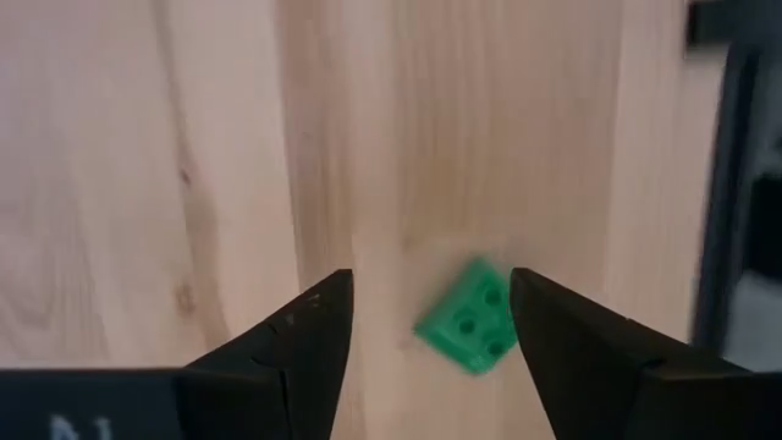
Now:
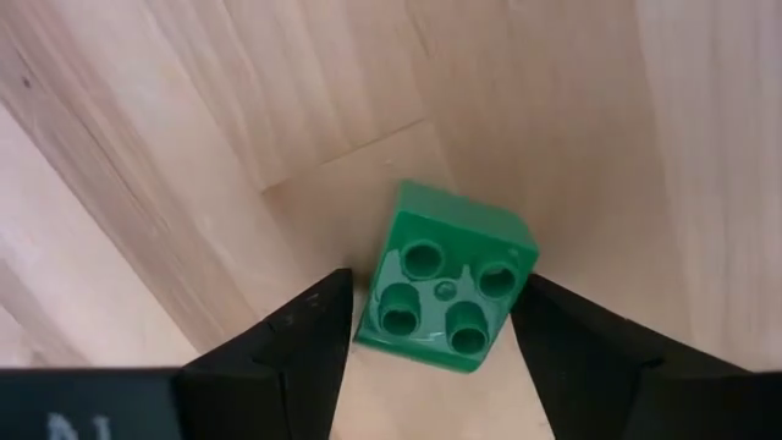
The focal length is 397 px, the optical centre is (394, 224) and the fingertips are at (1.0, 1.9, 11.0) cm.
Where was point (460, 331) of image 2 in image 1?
[490, 344]
